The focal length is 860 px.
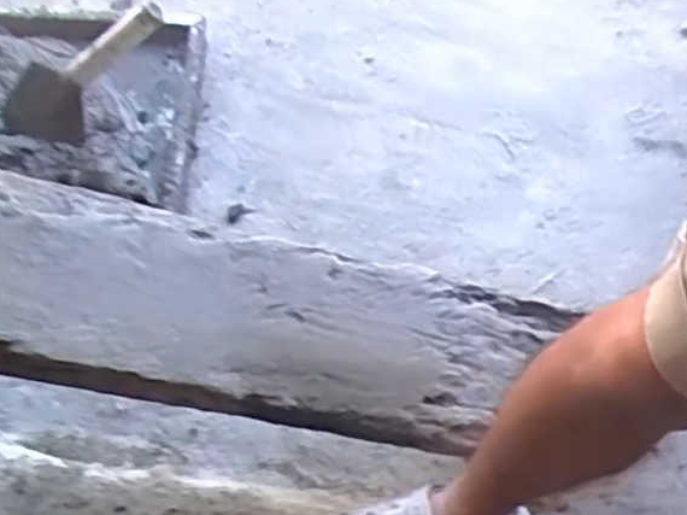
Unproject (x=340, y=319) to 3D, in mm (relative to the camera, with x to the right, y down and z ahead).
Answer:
(-3, 64, 898)

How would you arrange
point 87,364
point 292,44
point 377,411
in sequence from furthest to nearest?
point 292,44, point 377,411, point 87,364

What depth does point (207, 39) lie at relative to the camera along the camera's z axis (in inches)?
53.07

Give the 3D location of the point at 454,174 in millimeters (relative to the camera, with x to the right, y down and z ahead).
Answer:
(157, -117, 1220)

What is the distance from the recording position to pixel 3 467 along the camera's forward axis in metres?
0.986

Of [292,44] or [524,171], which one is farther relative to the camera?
[292,44]

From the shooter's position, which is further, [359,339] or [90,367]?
[359,339]

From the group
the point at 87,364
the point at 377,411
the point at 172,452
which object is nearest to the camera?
the point at 87,364

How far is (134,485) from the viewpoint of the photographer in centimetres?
97.6

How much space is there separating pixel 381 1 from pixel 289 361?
0.741 metres

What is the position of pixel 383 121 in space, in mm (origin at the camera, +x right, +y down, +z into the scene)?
(59, -199, 1263)

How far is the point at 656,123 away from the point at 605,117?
0.073 m

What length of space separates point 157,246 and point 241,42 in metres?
0.597

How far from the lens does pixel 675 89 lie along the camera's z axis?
4.323 ft

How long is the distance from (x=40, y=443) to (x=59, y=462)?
4.8 cm

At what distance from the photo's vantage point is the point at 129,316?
2.708 ft

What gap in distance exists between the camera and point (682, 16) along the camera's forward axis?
1.384 meters

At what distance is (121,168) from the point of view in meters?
1.175

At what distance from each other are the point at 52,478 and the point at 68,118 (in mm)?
490

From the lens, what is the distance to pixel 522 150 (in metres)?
1.247

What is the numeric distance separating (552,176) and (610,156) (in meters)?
0.093

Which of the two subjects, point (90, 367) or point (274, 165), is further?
point (274, 165)

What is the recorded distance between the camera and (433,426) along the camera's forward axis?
2.992 feet
